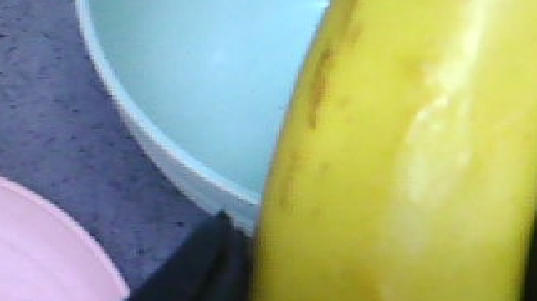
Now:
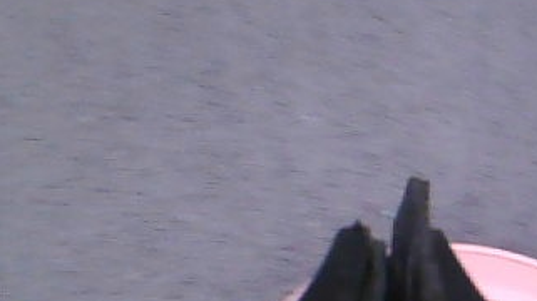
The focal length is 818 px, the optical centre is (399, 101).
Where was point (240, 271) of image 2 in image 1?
out of view
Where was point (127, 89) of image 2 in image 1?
out of view
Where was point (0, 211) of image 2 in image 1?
out of view
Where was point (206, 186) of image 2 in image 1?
out of view
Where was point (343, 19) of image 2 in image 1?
out of view
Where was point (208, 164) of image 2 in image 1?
out of view
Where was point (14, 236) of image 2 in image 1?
out of view
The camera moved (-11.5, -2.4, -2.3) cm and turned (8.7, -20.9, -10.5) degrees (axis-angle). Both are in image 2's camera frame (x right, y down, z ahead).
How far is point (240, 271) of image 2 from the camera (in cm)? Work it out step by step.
Same point in image 1: out of view, so can't triangulate
Depth by eye ≈ 36.5 cm
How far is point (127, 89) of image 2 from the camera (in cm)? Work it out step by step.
Same point in image 1: out of view, so can't triangulate
Depth by eye ≈ 43.2 cm
